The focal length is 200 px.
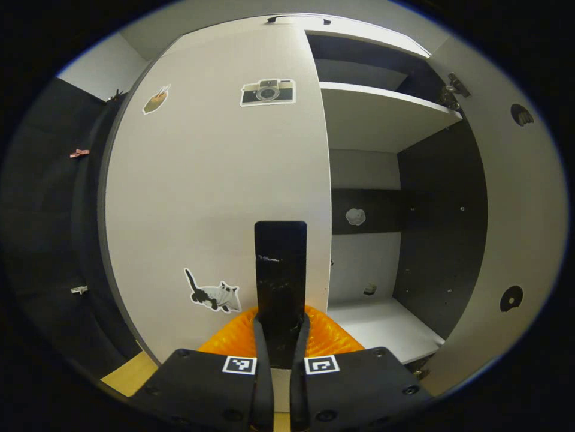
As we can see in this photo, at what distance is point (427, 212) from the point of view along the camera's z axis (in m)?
0.323

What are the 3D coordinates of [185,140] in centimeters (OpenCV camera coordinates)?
(-9.5, -8.2, 14.9)

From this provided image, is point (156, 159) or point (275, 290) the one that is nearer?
point (275, 290)

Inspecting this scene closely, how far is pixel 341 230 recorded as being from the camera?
1.438 feet

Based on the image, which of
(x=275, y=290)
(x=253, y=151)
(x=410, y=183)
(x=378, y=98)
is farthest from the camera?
(x=410, y=183)

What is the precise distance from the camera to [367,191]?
1.431 feet

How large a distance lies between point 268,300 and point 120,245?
0.188m

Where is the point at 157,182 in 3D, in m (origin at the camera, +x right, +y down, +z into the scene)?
(-0.125, -0.038, 0.151)

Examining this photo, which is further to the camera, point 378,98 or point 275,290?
point 378,98

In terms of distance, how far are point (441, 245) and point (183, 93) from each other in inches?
18.88

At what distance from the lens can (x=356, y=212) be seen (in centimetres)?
43.7

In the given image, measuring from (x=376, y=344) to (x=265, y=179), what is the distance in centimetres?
38.2

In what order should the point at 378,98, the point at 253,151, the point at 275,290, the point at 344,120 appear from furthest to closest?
the point at 344,120 → the point at 378,98 → the point at 253,151 → the point at 275,290

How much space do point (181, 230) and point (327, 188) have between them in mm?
130

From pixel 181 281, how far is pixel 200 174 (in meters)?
0.115

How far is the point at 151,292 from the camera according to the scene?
15.5cm

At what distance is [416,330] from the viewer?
0.265 metres

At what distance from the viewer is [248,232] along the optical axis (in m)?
0.148

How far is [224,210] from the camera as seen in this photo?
0.149 metres

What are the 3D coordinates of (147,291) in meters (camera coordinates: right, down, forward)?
(-0.156, 0.095, 0.156)

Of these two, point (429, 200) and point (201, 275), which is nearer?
point (201, 275)

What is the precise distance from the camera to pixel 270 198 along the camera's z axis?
146 mm

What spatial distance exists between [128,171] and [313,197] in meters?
0.200
